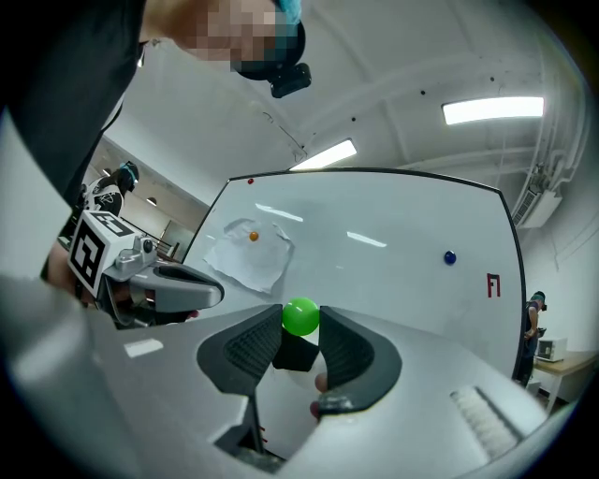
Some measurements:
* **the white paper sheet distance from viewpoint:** 0.407 m
